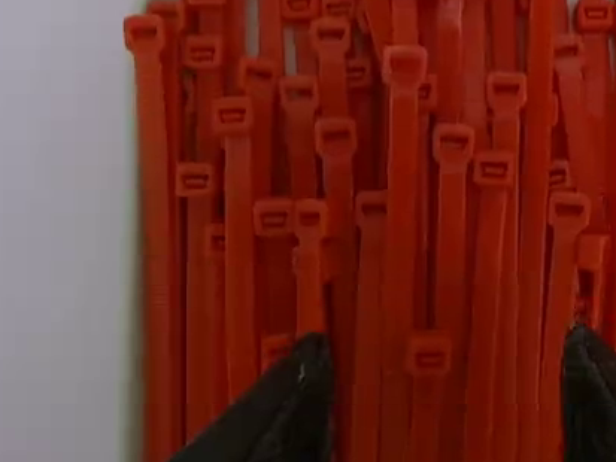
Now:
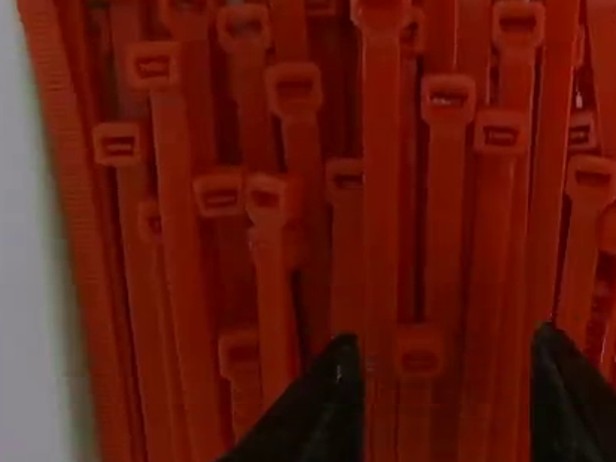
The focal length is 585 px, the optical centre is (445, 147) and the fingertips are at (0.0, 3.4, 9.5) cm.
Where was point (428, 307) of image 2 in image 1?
[437, 314]
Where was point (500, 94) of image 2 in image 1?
[493, 142]
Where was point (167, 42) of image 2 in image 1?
[244, 97]
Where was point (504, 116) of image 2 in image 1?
[497, 155]
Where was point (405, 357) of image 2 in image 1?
[417, 355]
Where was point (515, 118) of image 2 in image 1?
[505, 156]
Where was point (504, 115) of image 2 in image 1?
[497, 154]
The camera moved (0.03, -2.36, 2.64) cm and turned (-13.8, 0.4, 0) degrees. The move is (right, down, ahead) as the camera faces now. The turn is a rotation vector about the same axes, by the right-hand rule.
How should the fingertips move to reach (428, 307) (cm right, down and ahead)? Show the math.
Same point in image 1: (437, 314)
Lens distortion: small
With the camera's turn undone = (437, 314) rotated by (13.8, -0.4, 0) degrees = (433, 169)
Shift in y = 169 - 307 = -138 px
Pixels from centre = 169 - 147 = 22 px
Depth = (focal length * move down - pixels from centre * move ahead) / shift = (585 * (-2.36) - 22 * 2.64) / (-138) = (-1380.6 - 58.08) / (-138) = -1438.68 / (-138) = 10.4 cm
Right of the camera = (x - centre x) * depth / focal length = (428 - 445) * 10.4 / 585 = -0.3 cm
Down from the camera = (y - centre y) * depth / focal length = (307 - 147) * 10.4 / 585 = 2.8 cm
From the fingertips = (right, down, depth) - fingertips = (-0.3, 2.8, 10.4) - (0.0, 3.4, 9.5) = (-0.3, -0.6, 0.9) cm
Between the fingers? maybe
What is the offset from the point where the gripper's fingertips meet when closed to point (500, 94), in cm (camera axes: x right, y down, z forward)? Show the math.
Same point in image 1: (493, 142)
Lens distortion: small
With the camera's turn undone = (493, 142) rotated by (13.8, -0.4, 0) degrees = (490, -2)
Shift in y = -2 - 94 = -96 px
Pixels from centre = -2 - 147 = -149 px
Depth = (focal length * move down - pixels from centre * move ahead) / shift = (585 * (-2.36) - (-149) * 2.64) / (-96) = (-1380.6 - (-393.36)) / (-96) = -987.24 / (-96) = 10.3 cm
Right of the camera = (x - centre x) * depth / focal length = (500 - 445) * 10.3 / 585 = 1.0 cm
Down from the camera = (y - centre y) * depth / focal length = (94 - 147) * 10.3 / 585 = -0.9 cm
From the fingertips = (right, down, depth) - fingertips = (1.0, -0.9, 10.3) - (0.0, 3.4, 9.5) = (1.0, -4.3, 0.8) cm
Between the fingers? no
